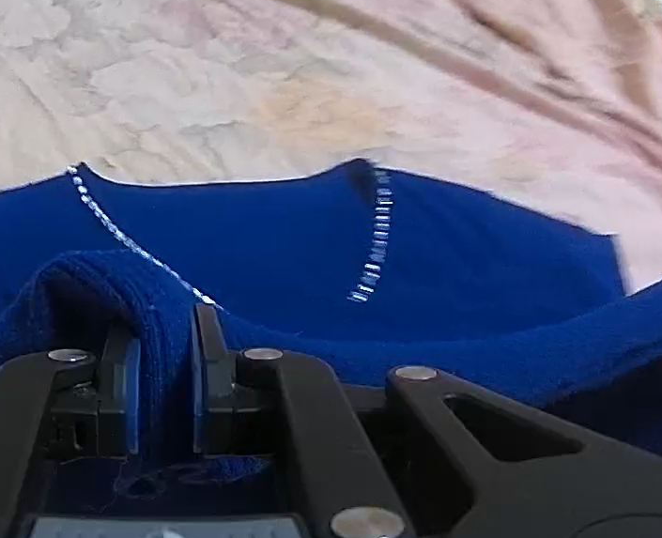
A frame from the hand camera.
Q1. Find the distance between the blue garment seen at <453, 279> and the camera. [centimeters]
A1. 41.9 centimeters

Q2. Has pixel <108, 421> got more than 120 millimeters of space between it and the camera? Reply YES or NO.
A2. NO

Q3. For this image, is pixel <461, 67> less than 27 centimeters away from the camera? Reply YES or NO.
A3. NO

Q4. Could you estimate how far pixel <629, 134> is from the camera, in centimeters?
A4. 57.5 centimeters

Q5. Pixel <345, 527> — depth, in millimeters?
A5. 66 millimeters

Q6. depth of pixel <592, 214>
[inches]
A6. 19.8 inches

